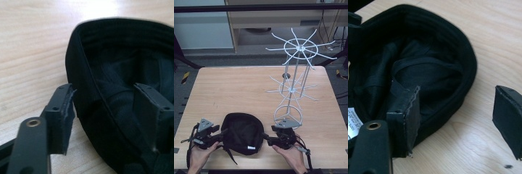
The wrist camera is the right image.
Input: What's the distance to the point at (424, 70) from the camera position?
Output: 21.6 cm.
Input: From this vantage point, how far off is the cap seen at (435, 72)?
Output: 21.0 cm.
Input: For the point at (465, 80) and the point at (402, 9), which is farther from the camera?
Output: The point at (402, 9).
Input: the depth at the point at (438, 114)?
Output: 15.8 cm.
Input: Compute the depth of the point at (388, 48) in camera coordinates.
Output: 24.5 cm.
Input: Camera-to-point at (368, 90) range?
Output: 20.9 cm.
